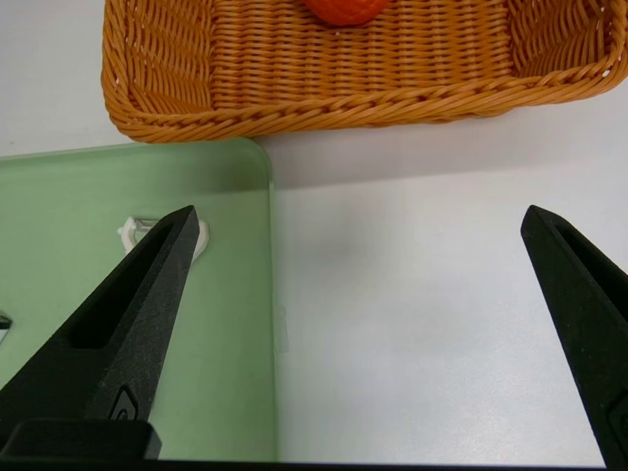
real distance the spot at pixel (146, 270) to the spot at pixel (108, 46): 22.0 centimeters.
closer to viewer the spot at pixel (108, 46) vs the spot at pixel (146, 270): The spot at pixel (146, 270).
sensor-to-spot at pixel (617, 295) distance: 8.5 centimeters.
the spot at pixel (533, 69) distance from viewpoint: 27.5 centimeters.
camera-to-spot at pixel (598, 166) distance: 29.0 centimeters.
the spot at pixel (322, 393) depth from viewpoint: 28.4 centimeters.
